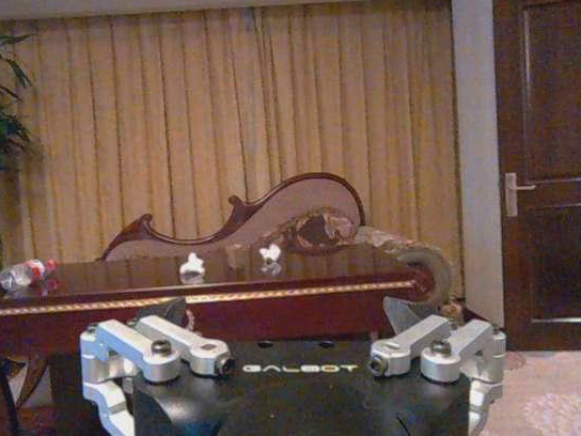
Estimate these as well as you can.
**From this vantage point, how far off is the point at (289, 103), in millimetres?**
Approximately 3139 millimetres.

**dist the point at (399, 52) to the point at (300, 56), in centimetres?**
Approximately 76.3 centimetres.

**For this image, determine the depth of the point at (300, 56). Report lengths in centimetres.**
Approximately 313.2 centimetres.

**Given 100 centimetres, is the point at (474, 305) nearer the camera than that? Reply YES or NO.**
NO.

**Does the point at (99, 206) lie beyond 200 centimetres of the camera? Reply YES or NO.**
YES.

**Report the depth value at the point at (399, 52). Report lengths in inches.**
Approximately 126.2 inches.

